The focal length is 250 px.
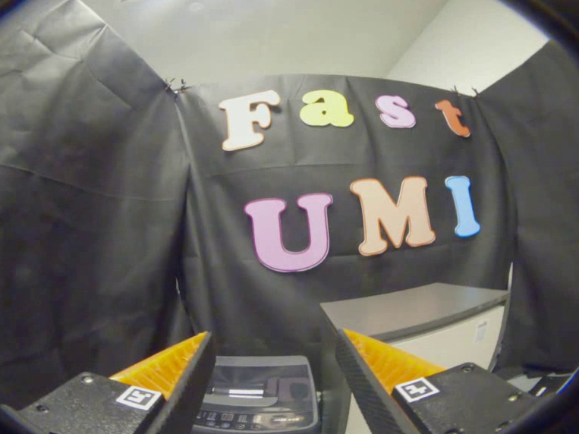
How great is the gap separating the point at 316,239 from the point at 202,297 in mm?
468

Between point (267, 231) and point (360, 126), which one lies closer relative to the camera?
point (267, 231)

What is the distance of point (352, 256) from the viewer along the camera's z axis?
848 millimetres

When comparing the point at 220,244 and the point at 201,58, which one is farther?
the point at 201,58

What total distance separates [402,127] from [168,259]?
3.696 feet

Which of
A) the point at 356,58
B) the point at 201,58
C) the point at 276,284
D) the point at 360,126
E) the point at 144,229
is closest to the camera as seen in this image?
the point at 144,229

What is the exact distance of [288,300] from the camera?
2.710ft

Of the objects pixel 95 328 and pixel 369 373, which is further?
pixel 95 328

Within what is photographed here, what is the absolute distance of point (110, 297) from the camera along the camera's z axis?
0.435 meters

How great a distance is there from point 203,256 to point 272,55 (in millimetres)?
2330

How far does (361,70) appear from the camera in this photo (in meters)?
2.299

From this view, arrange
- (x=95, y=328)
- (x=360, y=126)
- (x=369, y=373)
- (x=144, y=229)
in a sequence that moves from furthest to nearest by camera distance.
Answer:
(x=360, y=126) → (x=144, y=229) → (x=95, y=328) → (x=369, y=373)

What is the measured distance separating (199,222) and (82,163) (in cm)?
50.0

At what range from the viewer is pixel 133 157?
64.4 centimetres

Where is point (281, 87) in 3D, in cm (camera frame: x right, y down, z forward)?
(-3.1, -69.8, 101.9)

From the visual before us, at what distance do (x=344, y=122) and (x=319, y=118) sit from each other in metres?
0.107

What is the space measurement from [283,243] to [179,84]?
1.099 meters

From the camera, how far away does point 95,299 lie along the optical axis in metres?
0.391

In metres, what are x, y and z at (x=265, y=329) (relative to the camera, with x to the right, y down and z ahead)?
(-0.085, 0.467, 0.812)

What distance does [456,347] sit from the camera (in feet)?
1.035

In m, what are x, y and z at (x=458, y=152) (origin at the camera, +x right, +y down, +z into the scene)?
(0.823, -0.370, 0.968)

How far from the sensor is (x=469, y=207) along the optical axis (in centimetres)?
89.4

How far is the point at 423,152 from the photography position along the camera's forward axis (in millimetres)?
951
